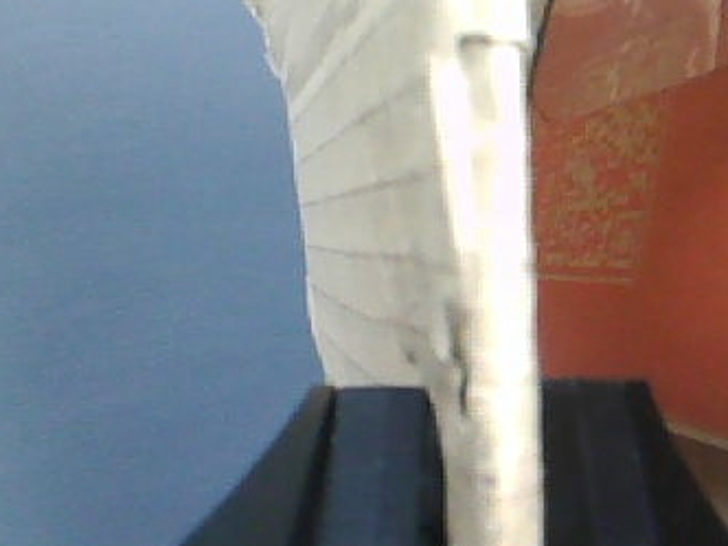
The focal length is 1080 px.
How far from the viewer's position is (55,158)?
0.58 meters

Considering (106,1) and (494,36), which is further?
(106,1)

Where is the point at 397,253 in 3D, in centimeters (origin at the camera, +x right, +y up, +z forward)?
(0.3, 0.2, 10.7)

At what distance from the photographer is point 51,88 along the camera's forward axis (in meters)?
0.60

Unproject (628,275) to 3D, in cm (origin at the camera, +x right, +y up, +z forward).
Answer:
(4.9, -0.1, 20.0)

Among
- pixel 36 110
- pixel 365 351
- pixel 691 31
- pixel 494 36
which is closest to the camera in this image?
pixel 494 36

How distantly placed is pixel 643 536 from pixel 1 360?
49.0cm

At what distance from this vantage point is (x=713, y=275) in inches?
6.82

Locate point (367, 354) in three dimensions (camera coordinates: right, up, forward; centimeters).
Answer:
(0.0, -1.0, 13.6)

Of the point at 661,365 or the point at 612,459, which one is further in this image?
the point at 661,365

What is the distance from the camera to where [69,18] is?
0.62 meters

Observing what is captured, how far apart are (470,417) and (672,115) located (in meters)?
0.12

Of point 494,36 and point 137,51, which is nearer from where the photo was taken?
point 494,36

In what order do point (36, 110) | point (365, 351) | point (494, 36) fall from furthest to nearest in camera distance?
point (36, 110) → point (365, 351) → point (494, 36)

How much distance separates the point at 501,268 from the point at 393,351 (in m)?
0.03

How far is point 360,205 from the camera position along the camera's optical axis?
5.01 inches

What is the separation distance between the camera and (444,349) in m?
0.09

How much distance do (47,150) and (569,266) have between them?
425 millimetres

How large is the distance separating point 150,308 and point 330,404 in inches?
18.00

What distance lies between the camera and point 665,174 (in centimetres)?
19.2

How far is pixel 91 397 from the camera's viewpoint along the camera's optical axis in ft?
1.75

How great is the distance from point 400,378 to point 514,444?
0.03 metres

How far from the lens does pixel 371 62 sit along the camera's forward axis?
0.350ft
